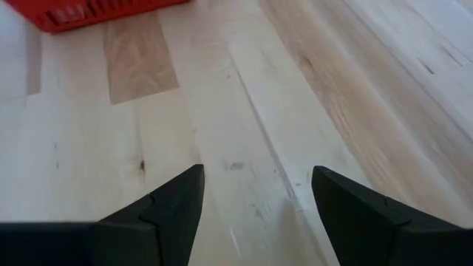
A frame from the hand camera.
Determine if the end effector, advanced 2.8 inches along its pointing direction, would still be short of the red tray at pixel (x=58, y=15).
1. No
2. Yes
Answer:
2
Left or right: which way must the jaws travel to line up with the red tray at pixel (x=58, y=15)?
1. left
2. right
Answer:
1
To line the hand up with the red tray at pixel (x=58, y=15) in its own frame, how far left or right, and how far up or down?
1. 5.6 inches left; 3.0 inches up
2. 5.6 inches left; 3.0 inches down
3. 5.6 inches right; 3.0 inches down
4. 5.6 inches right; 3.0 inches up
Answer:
1
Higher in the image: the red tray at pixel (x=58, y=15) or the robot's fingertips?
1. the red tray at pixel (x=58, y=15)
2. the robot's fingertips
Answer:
1
